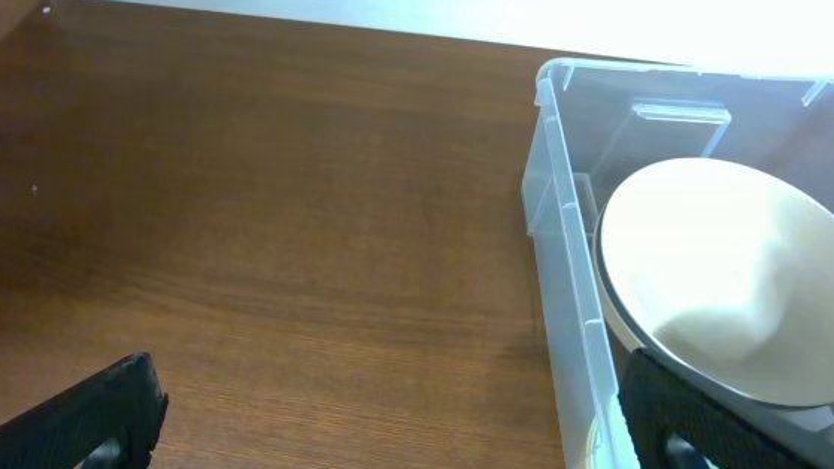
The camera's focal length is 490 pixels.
distance from fingertips to the large bowl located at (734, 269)	0.44 m.
